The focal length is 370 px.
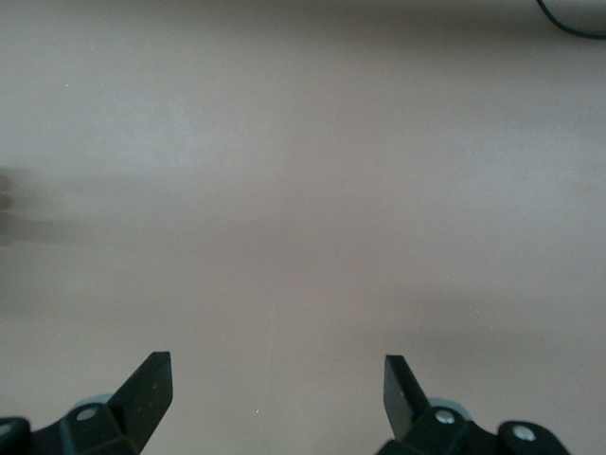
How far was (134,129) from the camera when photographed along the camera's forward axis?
0.613 m

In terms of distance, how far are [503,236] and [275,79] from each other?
1.530ft

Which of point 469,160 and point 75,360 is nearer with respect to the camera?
point 469,160

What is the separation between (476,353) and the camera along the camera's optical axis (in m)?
0.640

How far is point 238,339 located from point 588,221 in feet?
2.082

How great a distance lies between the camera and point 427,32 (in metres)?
0.592

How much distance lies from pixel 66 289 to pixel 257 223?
1.177 feet

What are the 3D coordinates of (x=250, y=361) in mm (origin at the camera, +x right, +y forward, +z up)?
(-97, 648, -235)

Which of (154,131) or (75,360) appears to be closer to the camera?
(154,131)

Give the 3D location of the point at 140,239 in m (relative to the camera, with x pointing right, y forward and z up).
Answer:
(-0.285, 0.630, -0.018)

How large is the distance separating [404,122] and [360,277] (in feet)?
0.884

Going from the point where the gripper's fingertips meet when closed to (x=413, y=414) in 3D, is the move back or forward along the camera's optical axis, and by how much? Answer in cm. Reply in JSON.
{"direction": "back", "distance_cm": 5.1}

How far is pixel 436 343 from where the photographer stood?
0.639 metres

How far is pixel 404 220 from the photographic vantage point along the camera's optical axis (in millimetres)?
621

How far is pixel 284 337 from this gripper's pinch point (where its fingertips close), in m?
0.497

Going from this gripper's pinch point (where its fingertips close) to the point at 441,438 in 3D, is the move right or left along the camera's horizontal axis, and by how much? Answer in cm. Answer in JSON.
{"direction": "right", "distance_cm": 4.7}

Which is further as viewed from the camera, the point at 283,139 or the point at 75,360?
the point at 75,360

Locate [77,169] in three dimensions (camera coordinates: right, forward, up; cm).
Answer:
(-39.0, 62.1, 10.2)

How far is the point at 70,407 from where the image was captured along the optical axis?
0.660m

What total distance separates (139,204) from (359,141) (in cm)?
38.7

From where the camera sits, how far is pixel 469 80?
0.597 meters

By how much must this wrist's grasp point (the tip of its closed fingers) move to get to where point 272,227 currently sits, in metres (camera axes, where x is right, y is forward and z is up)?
(-0.046, 0.461, 0.063)

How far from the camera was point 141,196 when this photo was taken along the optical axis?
623mm

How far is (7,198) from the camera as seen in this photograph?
0.627m

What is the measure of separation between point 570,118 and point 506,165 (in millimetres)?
129
